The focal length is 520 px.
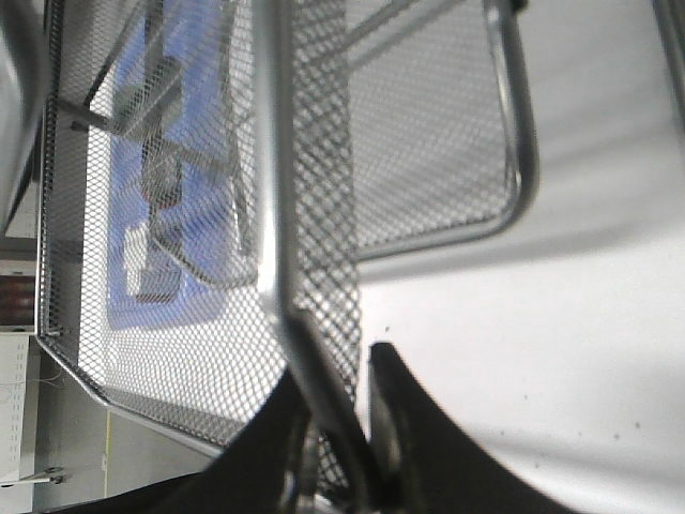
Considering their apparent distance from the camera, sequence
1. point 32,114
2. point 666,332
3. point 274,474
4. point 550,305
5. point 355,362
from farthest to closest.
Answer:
point 32,114 > point 550,305 > point 666,332 > point 355,362 > point 274,474

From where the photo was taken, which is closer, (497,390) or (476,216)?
(476,216)

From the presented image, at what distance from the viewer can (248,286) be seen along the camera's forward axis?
0.248 metres

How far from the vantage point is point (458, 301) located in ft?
0.779

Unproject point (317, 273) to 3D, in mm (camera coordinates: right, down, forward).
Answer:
(-5, 5, 91)

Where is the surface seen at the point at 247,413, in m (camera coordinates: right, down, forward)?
(-0.045, 0.076, 0.237)

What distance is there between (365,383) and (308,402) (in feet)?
0.370

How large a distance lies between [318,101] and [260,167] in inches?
0.90

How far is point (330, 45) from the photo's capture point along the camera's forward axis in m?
0.098

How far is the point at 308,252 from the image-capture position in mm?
91

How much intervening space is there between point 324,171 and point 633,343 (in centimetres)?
14.0

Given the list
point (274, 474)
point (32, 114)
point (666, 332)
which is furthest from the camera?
point (32, 114)

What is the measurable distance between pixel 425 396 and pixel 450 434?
1.2 centimetres

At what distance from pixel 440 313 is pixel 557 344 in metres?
0.059

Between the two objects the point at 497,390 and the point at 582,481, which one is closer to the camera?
the point at 582,481

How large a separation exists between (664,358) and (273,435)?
0.146 m

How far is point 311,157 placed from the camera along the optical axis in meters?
0.090

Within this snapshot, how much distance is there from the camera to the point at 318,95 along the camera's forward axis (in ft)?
0.310

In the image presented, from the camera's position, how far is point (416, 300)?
25.9 cm

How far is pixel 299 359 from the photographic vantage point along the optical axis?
0.079 meters

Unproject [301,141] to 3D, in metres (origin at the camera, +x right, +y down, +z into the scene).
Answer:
(-0.008, -0.017, 0.087)

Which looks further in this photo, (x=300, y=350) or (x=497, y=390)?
(x=497, y=390)

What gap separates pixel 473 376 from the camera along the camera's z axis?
22.9cm
